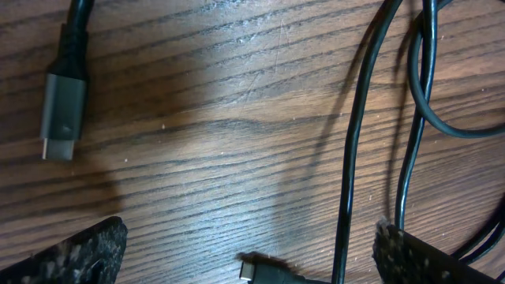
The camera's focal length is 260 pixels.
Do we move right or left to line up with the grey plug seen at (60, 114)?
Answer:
Measured against the claw, the grey plug seen at (60, 114) lies left.
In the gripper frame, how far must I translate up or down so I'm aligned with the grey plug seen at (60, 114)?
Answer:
Measured in the wrist cam image, the grey plug seen at (60, 114)'s vertical distance from the end effector's aim line is 0.045 m up.
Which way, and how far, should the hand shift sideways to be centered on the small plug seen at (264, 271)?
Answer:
The side offset from the fingertips to the small plug seen at (264, 271) works out to 0.007 m to the right.
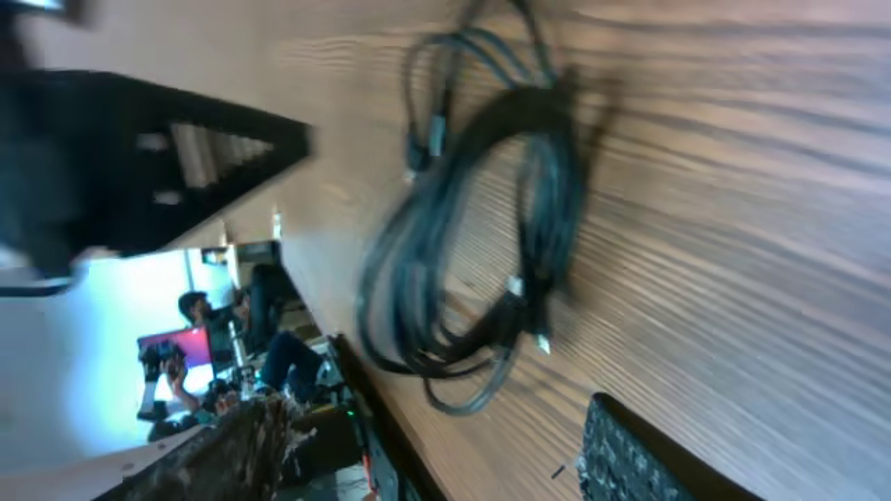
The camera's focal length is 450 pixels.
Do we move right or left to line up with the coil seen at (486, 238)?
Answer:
Measured against the claw, the coil seen at (486, 238) lies right.
